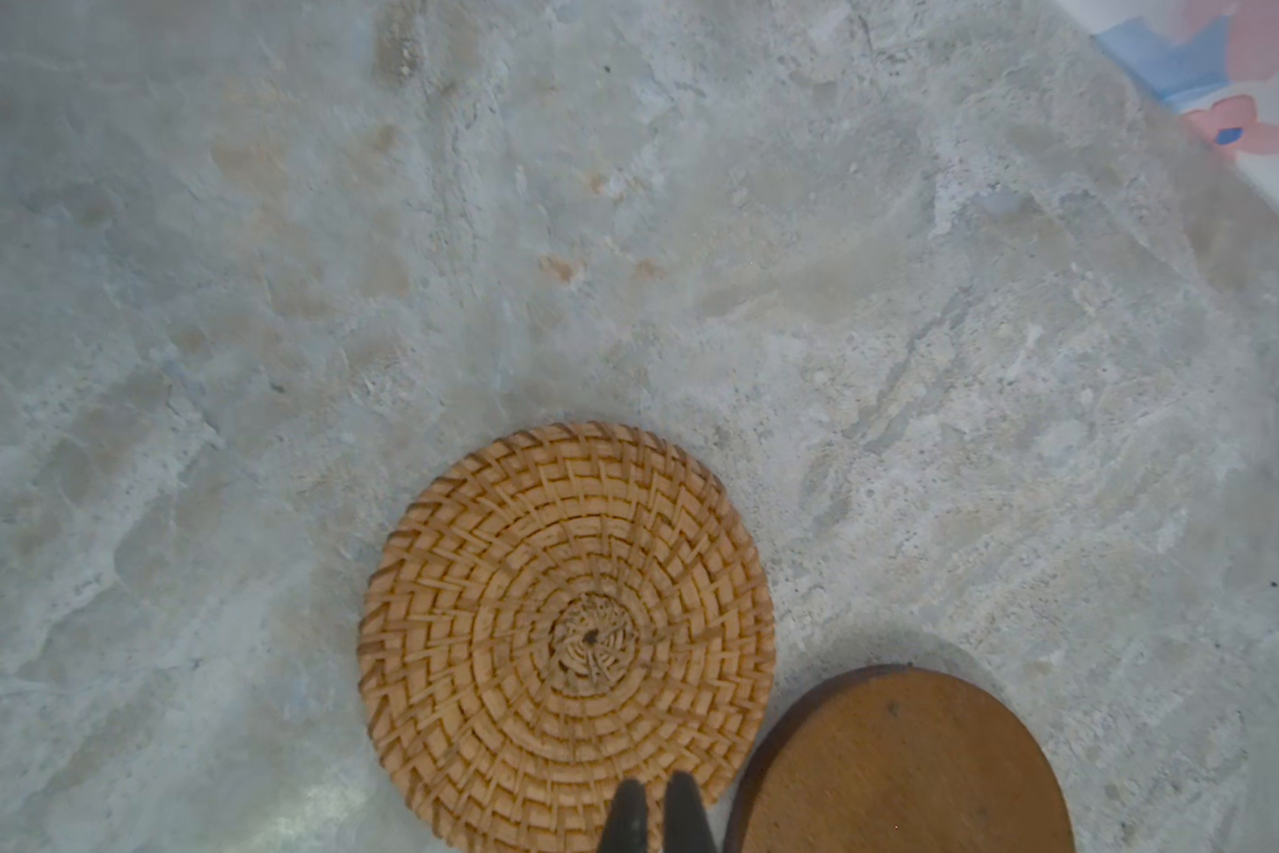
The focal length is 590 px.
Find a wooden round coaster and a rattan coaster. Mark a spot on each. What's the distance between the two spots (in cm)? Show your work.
Wooden round coaster: pixel (901, 841), depth ≈ 16.3 cm
Rattan coaster: pixel (567, 632), depth ≈ 15.0 cm
Gap in the image plane ≈ 10.7 cm
Depth gap = 16.3 − 15.0 = 1.3 cm
Straight-line distance = √(gap in the image plane² + depth gap²) = √(10.7² + 1.3²) = 10.8 cm
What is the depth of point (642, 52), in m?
0.177
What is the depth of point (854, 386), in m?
0.183
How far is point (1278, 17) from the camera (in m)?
0.219
